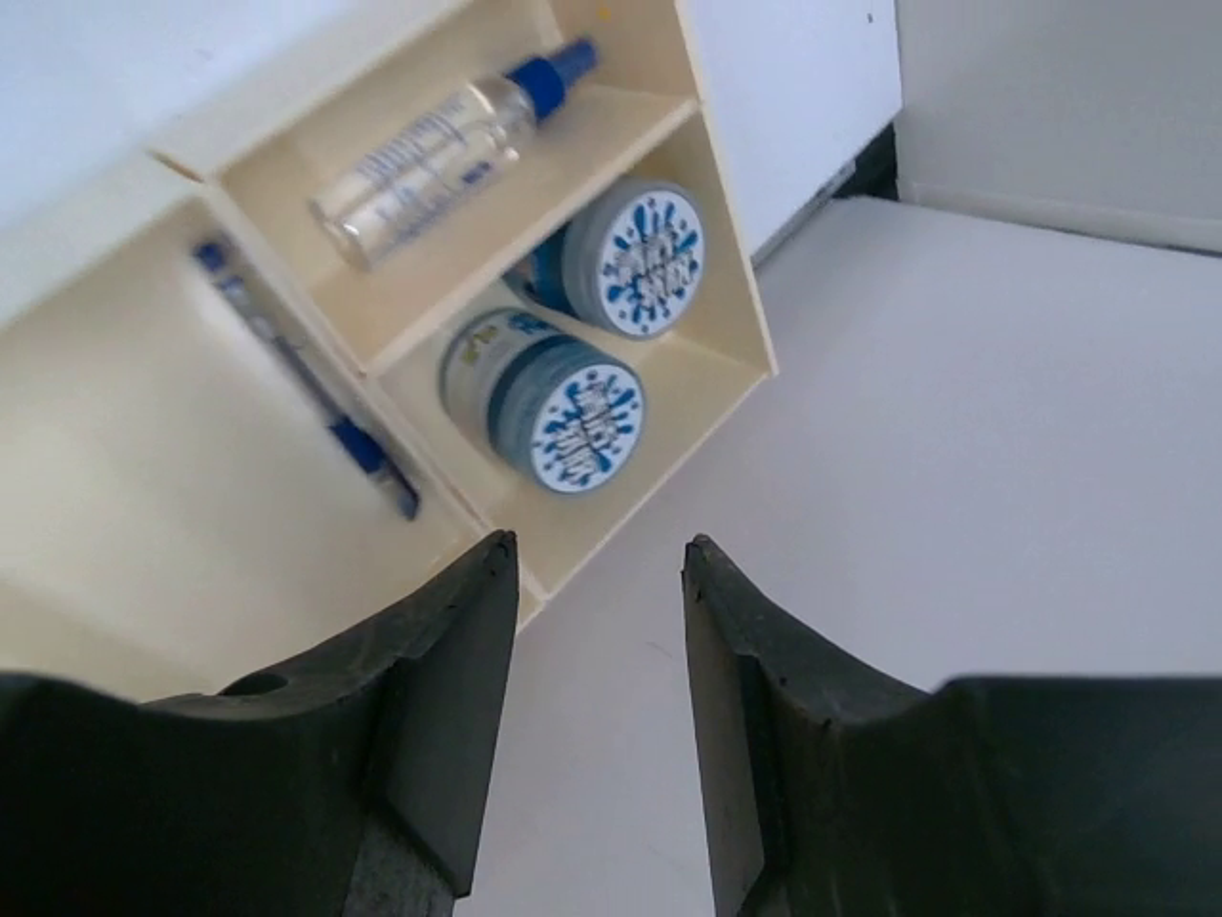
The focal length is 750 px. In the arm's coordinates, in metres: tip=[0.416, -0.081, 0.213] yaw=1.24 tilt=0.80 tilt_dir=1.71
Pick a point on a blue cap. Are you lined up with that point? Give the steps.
Blue cap: pixel (545, 77)
Going straight down, the gripper lands at: (331, 358)
Error right in the image: about 0.120 m
Error up in the image: about 0.071 m
Image right, in the arm's axes = (cos(yaw), sin(yaw)) = (cos(1.24), sin(1.24)) = (0.325, 0.946)
Image up, in the arm's axes = (-sin(yaw), cos(yaw)) = (-0.946, 0.325)
Move = error right * image right + error up * image up = 0.120 * (0.325, 0.946) + 0.071 * (-0.946, 0.325) = (-0.028, 0.137) m
Goal = tip + move = (0.416, -0.081) + (-0.028, 0.137) = (0.388, 0.056) m
Distance to move = sqrt((-0.028)^2 + 0.137^2) = 0.140 m
Lined up (within 0.02 m)? 0.140 >= 0.02, so no
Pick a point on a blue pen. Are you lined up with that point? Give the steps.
Blue pen: pixel (214, 253)
Going straight down, the gripper lands at: (331, 358)
Error right in the image: about -0.009 m
Error up in the image: about 0.021 m
Image right, in the arm's axes = (cos(yaw), sin(yaw)) = (cos(1.24), sin(1.24)) = (0.325, 0.946)
Image up, in the arm's axes = (-sin(yaw), cos(yaw)) = (-0.946, 0.325)
Move = error right * image right + error up * image up = -0.009 * (0.325, 0.946) + 0.021 * (-0.946, 0.325) = (-0.023, -0.002) m
Goal = tip + move = (0.416, -0.081) + (-0.023, -0.002) = (0.393, -0.083) m
Distance to move = sqrt((-0.023)^2 + (-0.002)^2) = 0.023 m
Lined up (within 0.02 m)? 0.023 >= 0.02, so no
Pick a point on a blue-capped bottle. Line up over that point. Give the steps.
Blue-capped bottle: pixel (455, 148)
Going straight down, the gripper lands at: (331, 358)
Error right in the image: about 0.077 m
Error up in the image: about 0.049 m
Image right, in the arm's axes = (cos(yaw), sin(yaw)) = (cos(1.24), sin(1.24)) = (0.325, 0.946)
Image up, in the arm's axes = (-sin(yaw), cos(yaw)) = (-0.946, 0.325)
Move = error right * image right + error up * image up = 0.077 * (0.325, 0.946) + 0.049 * (-0.946, 0.325) = (-0.021, 0.089) m
Goal = tip + move = (0.416, -0.081) + (-0.021, 0.089) = (0.395, 0.008) m
Distance to move = sqrt((-0.021)^2 + 0.089^2) = 0.091 m
Lined up before the move (within 0.02 m)? 0.091 >= 0.02, so no
